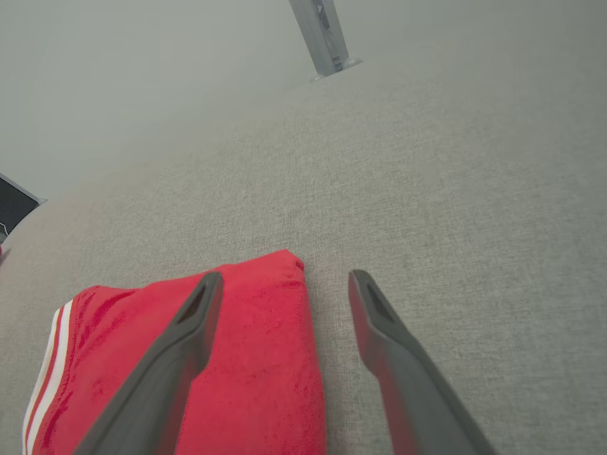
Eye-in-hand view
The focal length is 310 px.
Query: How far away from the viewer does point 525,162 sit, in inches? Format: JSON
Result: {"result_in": 7.4}
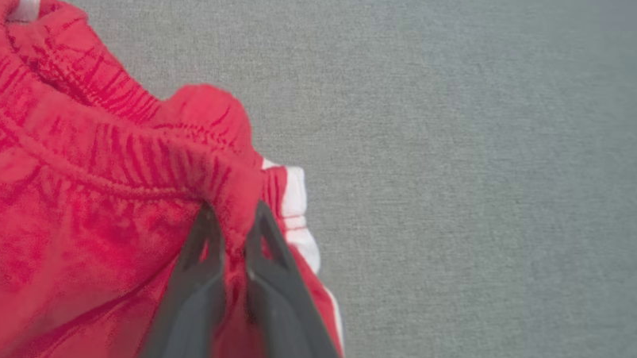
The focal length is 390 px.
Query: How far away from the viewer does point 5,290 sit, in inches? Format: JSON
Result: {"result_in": 4.5}
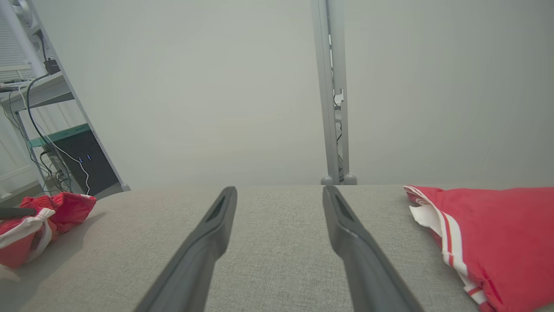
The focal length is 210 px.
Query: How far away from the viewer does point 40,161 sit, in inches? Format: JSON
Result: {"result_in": 50.1}
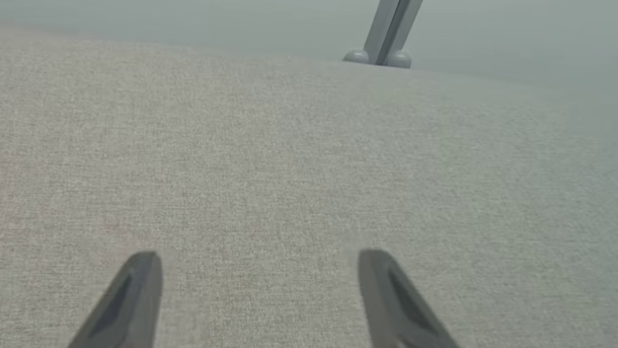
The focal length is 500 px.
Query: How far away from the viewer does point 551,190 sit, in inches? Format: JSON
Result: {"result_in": 14.1}
